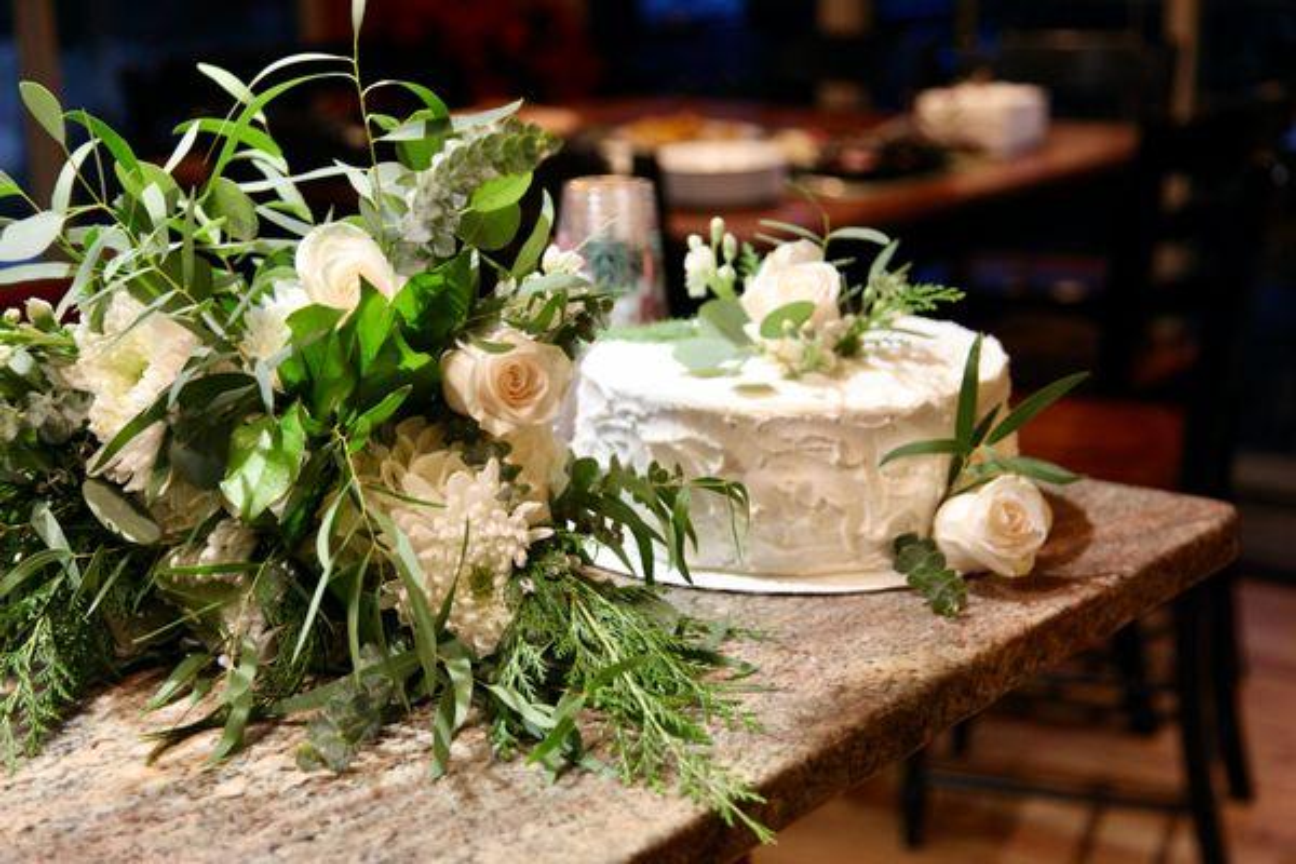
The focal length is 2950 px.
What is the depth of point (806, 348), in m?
1.639
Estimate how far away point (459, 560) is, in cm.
146.7
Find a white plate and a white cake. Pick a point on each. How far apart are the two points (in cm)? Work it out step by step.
White plate: at (757, 579), depth ≈ 164.8 cm
White cake: at (793, 443), depth ≈ 162.0 cm
Offset across the image ≈ 7.8 cm
Depth offset = 164.8 - 162.0 = 2.8 cm
Distance = √(offset across the image² + depth offset²) = √(7.8² + 2.8²) = 8.3 cm
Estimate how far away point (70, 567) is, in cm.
148.7
